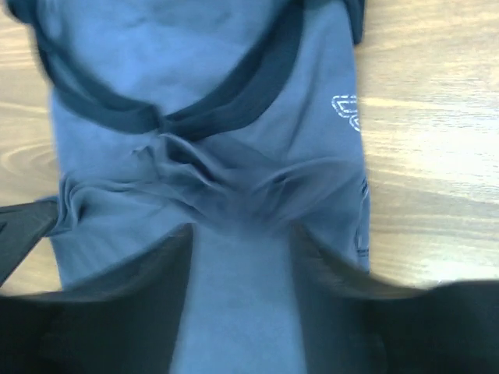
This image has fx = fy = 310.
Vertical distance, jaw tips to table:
7 centimeters
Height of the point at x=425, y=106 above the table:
0 centimeters
